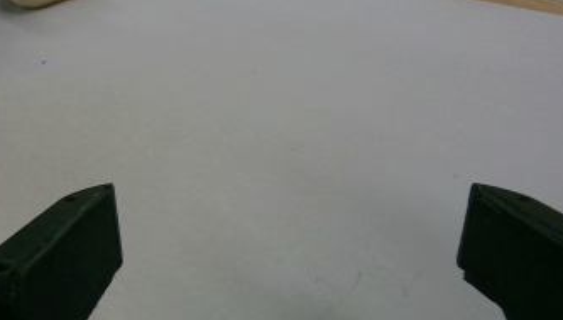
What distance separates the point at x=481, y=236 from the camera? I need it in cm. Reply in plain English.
About 8.9cm from the camera.

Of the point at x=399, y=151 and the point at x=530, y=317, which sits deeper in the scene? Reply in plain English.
I'd go with the point at x=399, y=151.

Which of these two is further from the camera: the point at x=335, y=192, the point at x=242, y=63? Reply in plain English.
The point at x=242, y=63 is deeper.

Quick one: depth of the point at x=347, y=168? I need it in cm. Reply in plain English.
Approximately 19.7cm.

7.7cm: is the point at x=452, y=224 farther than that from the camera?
Yes.

